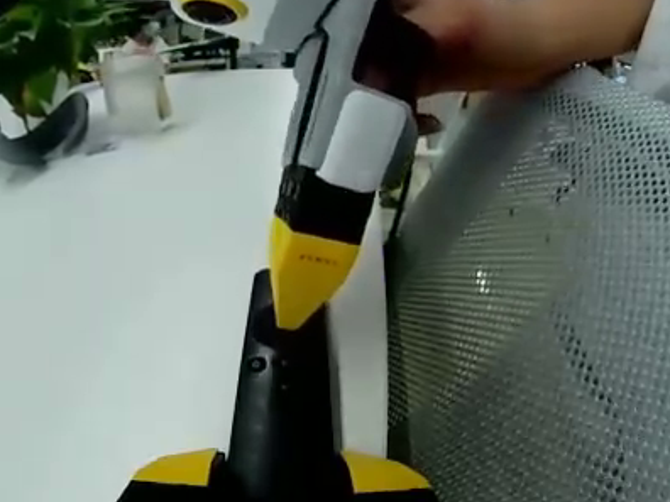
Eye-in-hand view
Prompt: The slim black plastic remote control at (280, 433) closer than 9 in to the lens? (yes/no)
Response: yes

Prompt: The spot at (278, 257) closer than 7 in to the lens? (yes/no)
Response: yes

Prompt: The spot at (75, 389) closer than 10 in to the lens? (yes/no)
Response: yes

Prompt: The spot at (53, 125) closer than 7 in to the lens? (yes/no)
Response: no

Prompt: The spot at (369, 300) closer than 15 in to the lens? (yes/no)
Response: yes

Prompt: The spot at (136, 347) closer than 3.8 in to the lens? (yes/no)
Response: no

